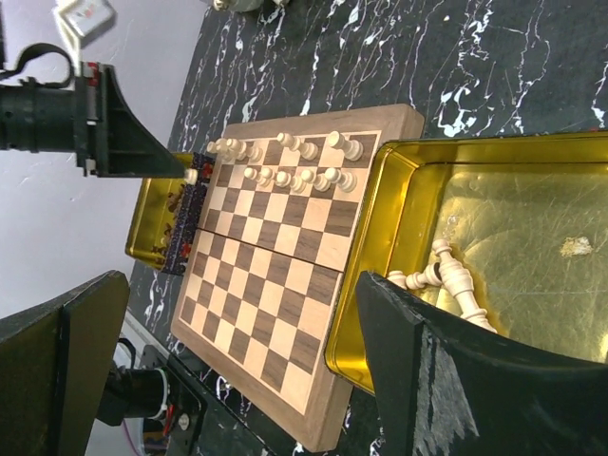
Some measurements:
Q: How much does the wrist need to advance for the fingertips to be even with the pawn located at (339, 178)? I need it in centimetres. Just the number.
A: 16.7
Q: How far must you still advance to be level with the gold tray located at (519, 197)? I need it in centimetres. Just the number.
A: 10.1
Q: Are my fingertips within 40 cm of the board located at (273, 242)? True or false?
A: true
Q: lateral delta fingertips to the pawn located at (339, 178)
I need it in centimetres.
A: right 7.4
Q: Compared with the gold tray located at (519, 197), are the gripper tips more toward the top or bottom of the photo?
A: bottom
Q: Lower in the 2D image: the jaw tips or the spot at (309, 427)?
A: the spot at (309, 427)
